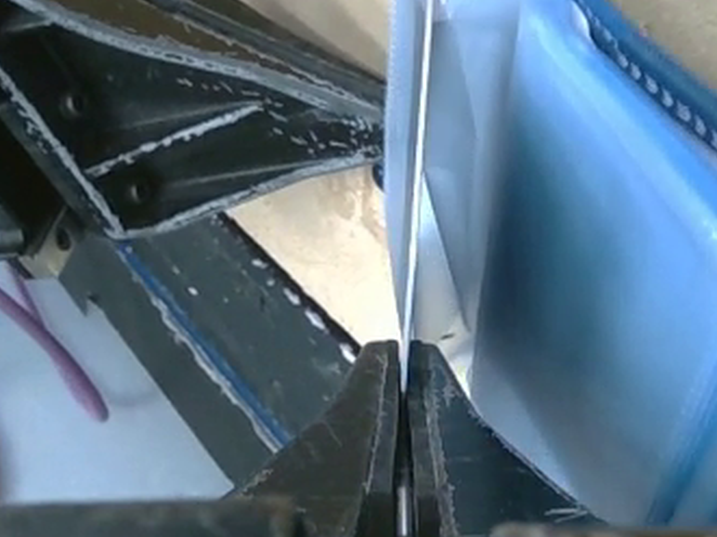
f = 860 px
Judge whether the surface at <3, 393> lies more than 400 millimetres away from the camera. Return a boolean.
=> True
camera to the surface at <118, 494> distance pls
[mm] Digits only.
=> 487
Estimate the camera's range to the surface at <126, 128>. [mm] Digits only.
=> 216
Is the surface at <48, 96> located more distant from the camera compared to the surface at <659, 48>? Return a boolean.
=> True
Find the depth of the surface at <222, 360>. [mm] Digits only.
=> 344
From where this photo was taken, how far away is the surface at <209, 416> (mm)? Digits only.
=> 358
